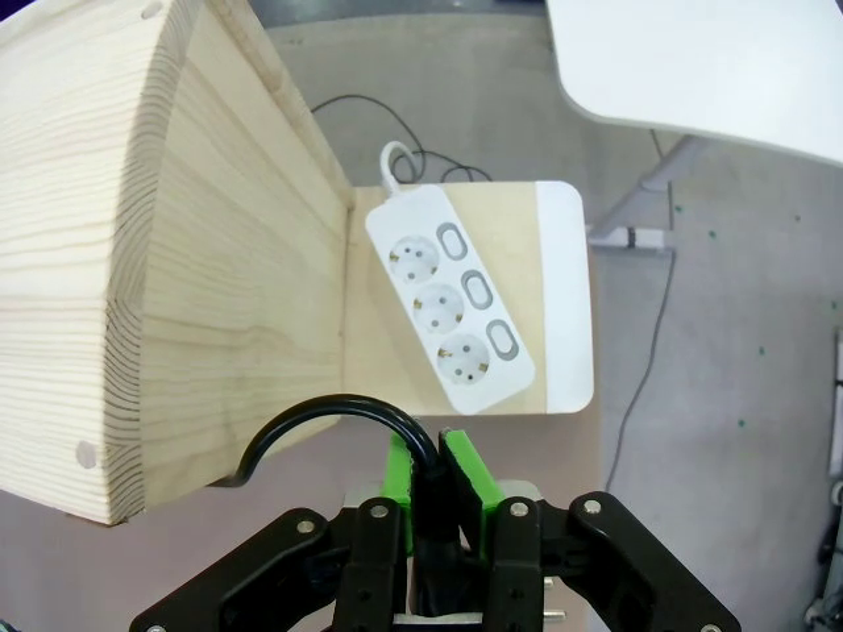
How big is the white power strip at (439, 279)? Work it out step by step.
True span ≈ 17.4 cm
Endpoints: (397, 194), (501, 401)
Apparent span = √((501 − 397)² + (401 − 194)²) = 232 px
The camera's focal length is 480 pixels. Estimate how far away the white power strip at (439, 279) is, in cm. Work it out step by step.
Depth = focal length × true span ÷ apparent span = 480 × 17.4 ÷ 232 = 36.0 cm
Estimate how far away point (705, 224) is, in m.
1.298
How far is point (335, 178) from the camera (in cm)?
34.1
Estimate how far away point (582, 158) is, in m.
1.315
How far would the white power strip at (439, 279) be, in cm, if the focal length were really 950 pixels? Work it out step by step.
Depth = focal length × true span ÷ apparent span = 950 × 17.4 ÷ 232 = 71.2 cm
